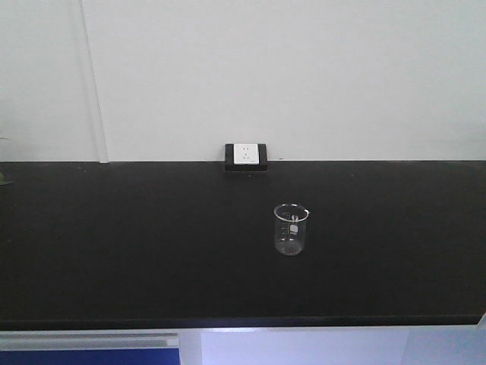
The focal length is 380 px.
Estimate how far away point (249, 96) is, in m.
1.278
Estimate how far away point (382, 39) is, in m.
1.214
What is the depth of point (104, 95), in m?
1.281
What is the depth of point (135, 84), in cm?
126.1
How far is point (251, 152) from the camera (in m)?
1.306
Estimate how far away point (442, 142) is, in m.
1.354
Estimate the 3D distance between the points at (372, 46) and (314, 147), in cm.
38.0
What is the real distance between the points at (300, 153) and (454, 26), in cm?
62.9
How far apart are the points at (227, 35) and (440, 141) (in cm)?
83.5
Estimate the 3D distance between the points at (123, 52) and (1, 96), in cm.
44.7
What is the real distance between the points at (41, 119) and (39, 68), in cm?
17.7
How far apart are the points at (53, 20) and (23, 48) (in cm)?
13.7
